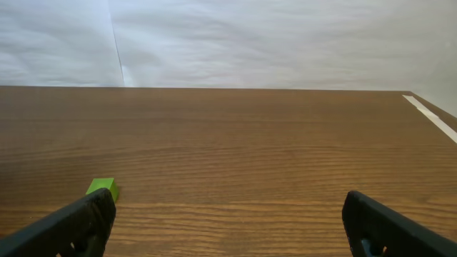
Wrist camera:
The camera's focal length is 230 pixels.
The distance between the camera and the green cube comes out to 30 cm.
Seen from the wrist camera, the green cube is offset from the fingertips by 17 cm to the left.
